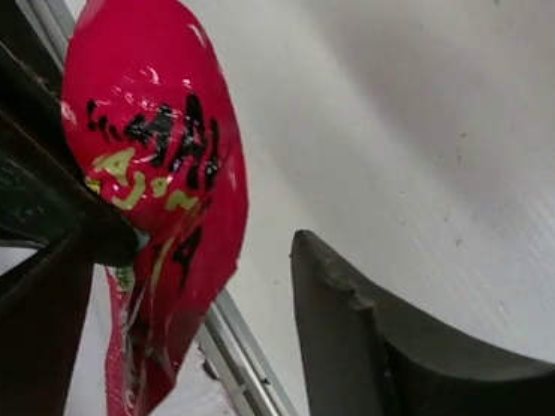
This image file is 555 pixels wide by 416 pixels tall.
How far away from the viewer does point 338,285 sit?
10.7 cm

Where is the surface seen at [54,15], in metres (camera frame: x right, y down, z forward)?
(-0.162, -0.139, 0.404)

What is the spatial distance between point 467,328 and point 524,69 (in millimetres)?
101

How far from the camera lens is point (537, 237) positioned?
21.6 cm

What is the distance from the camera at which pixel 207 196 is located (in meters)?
0.127

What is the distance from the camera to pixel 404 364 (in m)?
0.070

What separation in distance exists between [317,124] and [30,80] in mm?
152

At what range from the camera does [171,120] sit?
0.404 ft

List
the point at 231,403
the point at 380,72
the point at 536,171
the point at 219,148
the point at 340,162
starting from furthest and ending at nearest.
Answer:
the point at 231,403, the point at 340,162, the point at 380,72, the point at 536,171, the point at 219,148

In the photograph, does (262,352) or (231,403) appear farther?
(231,403)

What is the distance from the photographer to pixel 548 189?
0.210 metres

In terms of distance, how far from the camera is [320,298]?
4.53 inches

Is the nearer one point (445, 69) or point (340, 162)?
point (445, 69)

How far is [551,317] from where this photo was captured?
0.219 metres

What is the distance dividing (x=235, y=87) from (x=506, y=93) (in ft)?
0.435

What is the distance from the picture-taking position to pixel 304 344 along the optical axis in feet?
0.443

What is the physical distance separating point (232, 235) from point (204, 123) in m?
0.026

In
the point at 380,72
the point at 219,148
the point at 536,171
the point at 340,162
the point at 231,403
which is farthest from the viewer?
the point at 231,403

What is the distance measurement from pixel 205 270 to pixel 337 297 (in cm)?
4.1

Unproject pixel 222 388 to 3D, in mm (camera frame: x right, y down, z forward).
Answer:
(-33, 105, 347)

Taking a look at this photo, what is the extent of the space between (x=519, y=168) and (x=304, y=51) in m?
0.104

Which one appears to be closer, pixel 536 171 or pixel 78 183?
pixel 78 183

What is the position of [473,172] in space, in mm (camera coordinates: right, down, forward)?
(72, -13, 225)
